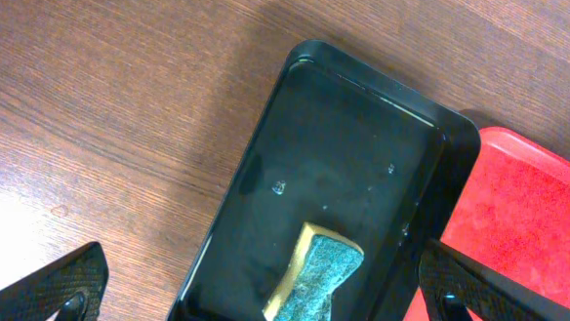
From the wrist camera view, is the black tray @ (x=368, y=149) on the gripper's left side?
No.
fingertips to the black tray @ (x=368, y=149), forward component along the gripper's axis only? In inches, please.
Around 7.7 inches to go.
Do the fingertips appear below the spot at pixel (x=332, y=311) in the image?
No.
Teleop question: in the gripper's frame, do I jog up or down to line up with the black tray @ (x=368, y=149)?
It's down in the gripper's frame.
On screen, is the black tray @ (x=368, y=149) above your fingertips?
Yes.
